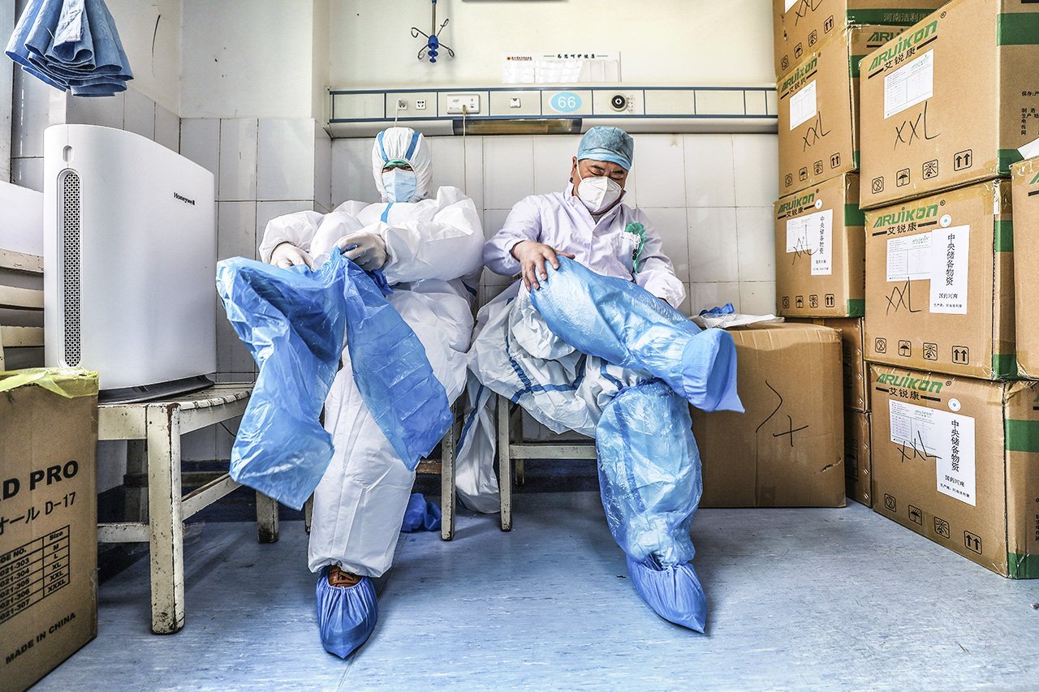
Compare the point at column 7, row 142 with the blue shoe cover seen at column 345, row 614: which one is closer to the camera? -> blue shoe cover seen at column 345, row 614
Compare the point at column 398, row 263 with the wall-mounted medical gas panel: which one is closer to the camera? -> point at column 398, row 263
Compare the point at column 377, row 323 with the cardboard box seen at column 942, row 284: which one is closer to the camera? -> point at column 377, row 323
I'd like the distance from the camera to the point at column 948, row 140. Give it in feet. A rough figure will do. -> 5
